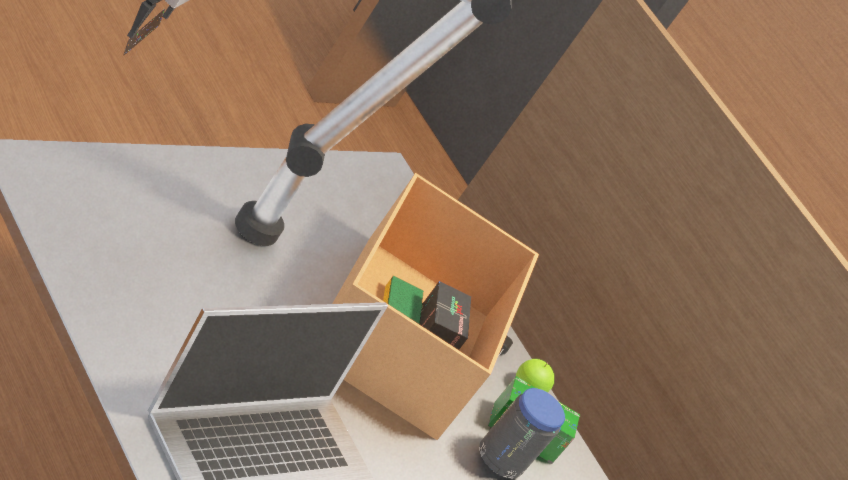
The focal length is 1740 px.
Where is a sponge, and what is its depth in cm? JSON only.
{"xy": [404, 298], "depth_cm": 301.3}
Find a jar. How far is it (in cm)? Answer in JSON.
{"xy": [522, 433], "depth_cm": 279.9}
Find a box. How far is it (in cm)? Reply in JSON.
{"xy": [447, 314], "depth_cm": 295.7}
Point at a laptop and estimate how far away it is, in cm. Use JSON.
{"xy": [263, 394], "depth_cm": 265.4}
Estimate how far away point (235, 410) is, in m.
2.632
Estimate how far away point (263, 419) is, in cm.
264.9
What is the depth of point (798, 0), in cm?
686.7
